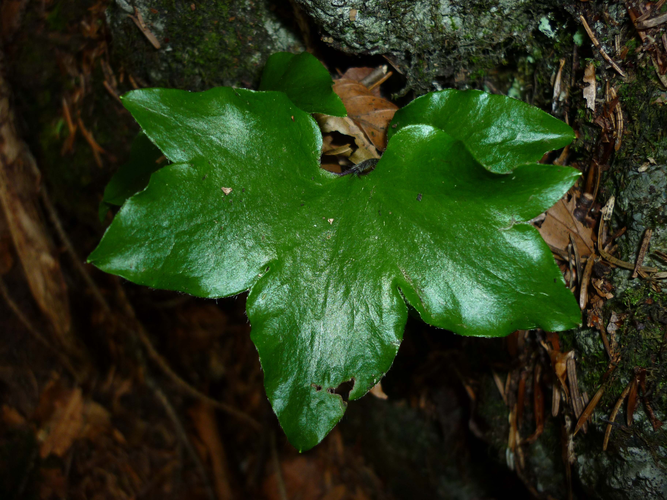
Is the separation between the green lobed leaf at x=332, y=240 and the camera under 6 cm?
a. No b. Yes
a
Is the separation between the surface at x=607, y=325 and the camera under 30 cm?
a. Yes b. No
a
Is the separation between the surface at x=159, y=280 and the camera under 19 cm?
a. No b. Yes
b
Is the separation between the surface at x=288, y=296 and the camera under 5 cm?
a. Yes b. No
b
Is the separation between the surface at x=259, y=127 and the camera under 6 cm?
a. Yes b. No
b
